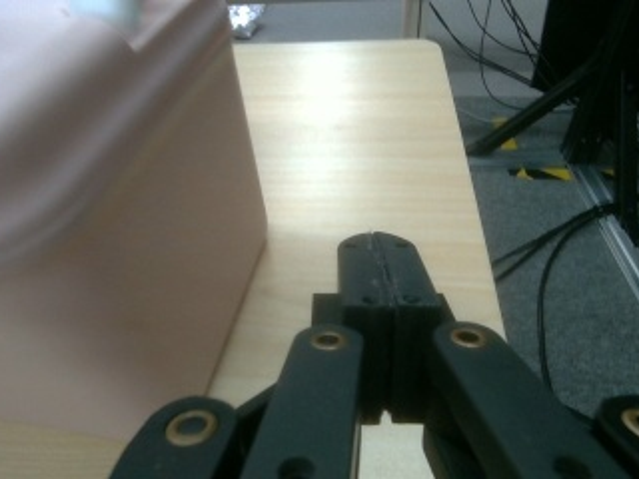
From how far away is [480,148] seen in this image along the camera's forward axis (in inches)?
49.96

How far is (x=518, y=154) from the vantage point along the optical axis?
1292 mm

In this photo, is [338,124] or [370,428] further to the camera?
[338,124]

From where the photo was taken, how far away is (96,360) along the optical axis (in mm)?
140

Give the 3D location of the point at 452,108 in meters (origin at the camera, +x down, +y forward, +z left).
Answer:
(-0.110, 0.362, -0.112)

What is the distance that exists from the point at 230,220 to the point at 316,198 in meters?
0.095

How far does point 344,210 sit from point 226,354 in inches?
4.70

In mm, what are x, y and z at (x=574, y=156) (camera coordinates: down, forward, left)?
(-240, 1224, -736)

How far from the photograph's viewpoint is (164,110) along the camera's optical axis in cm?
14.5

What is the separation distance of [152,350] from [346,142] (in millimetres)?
230

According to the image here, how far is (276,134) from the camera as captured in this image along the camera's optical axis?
1.170 ft

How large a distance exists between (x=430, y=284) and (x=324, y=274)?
0.550 feet

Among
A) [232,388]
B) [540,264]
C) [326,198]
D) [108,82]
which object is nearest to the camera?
[108,82]

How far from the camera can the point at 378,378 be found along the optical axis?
0.080 meters

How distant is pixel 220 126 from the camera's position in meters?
0.188

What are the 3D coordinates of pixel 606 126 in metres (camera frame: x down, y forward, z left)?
(-0.308, 1.151, -0.782)

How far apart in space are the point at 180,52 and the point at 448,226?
181mm

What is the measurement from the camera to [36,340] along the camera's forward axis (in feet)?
0.424

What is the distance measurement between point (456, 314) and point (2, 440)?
222 millimetres

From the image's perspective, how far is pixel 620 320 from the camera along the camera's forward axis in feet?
2.897

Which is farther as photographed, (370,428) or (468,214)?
(468,214)

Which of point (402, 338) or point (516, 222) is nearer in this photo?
point (402, 338)

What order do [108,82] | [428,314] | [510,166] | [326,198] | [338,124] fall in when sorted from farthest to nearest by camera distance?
[510,166] → [338,124] → [326,198] → [108,82] → [428,314]
